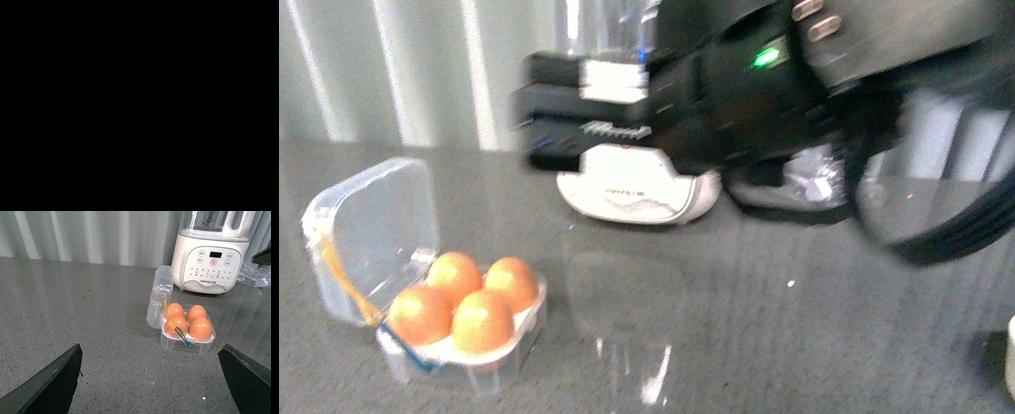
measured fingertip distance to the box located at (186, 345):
22.4 cm.
